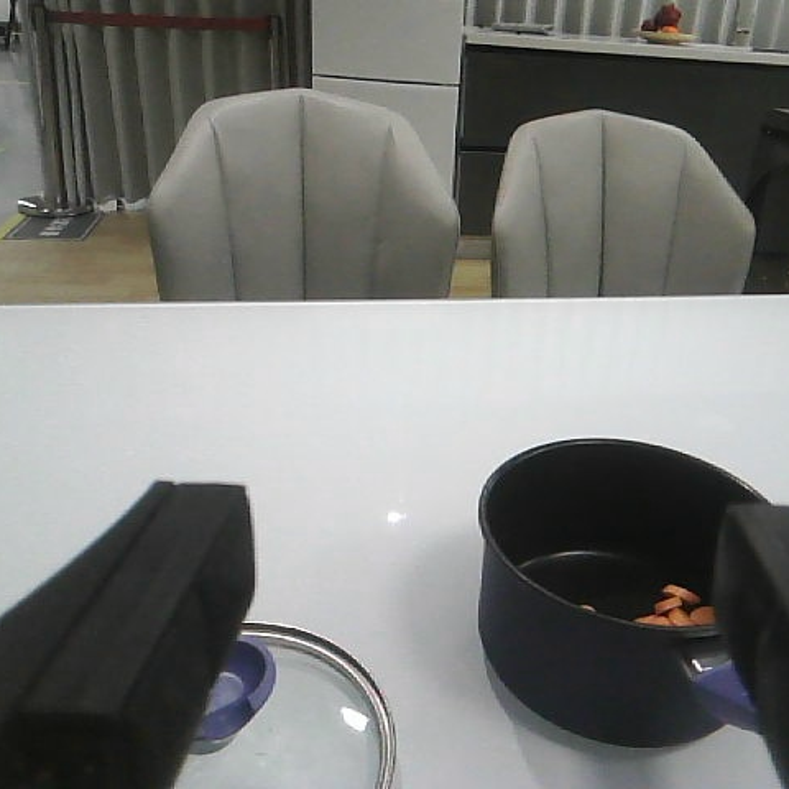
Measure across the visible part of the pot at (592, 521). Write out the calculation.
Actual size ~ 17.2 cm
Edges: (577, 733), (632, 443)
Size in the image = sqrt((632 - 577)**2 + (733 - 443)**2) = 295 px
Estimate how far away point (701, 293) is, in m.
1.429
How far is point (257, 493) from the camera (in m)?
0.583
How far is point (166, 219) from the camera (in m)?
1.193
